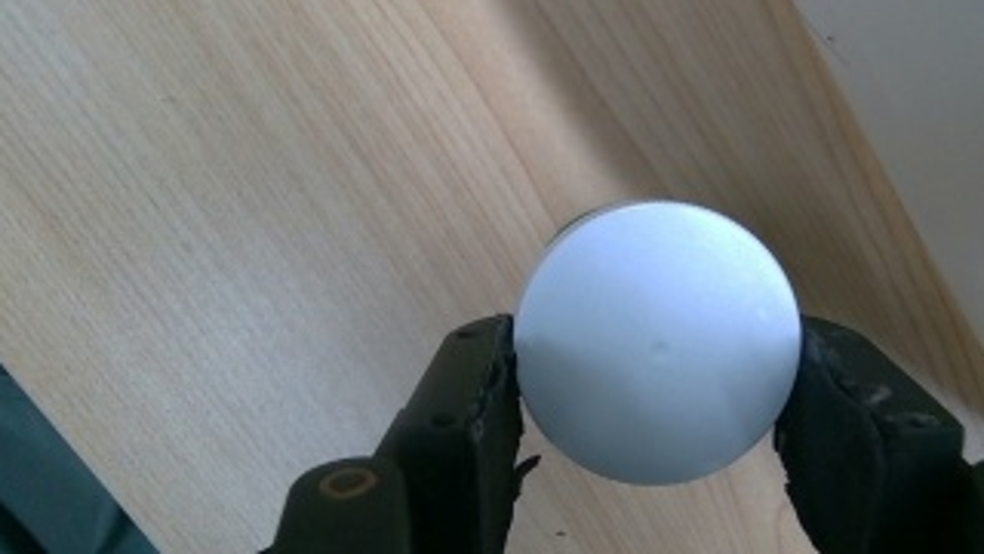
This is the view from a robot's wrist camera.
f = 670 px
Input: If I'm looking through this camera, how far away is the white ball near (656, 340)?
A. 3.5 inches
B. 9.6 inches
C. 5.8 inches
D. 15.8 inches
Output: A
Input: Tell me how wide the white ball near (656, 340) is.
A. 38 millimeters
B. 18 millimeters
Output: A
